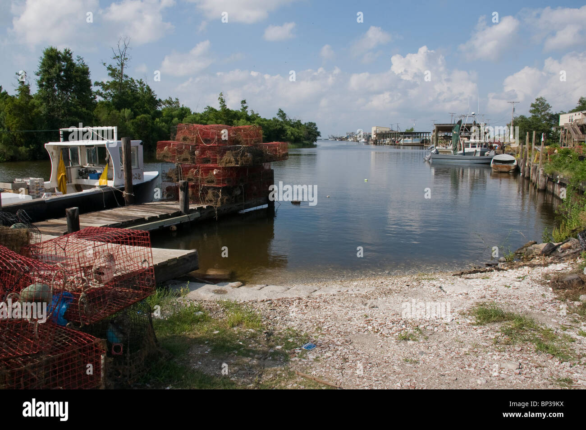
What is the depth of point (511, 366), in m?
5.641
